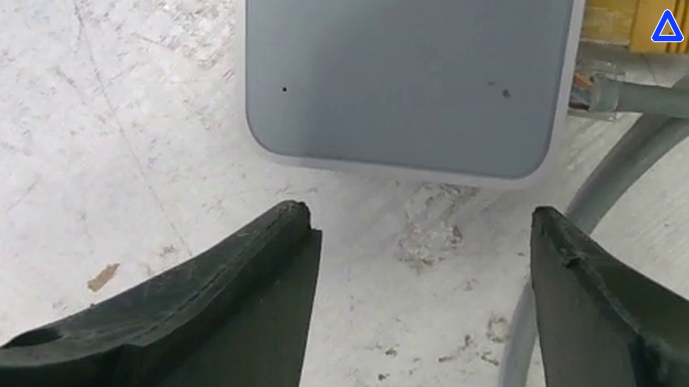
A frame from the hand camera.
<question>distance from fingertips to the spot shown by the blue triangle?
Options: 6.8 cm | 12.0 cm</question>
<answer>6.8 cm</answer>
